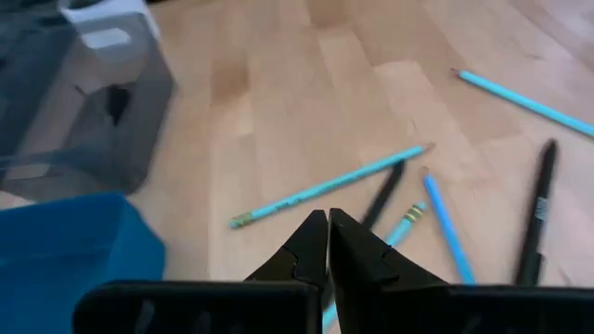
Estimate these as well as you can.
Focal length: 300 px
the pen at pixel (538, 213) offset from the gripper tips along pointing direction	9 centimetres
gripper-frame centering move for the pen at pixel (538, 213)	16 centimetres right; 5 centimetres down
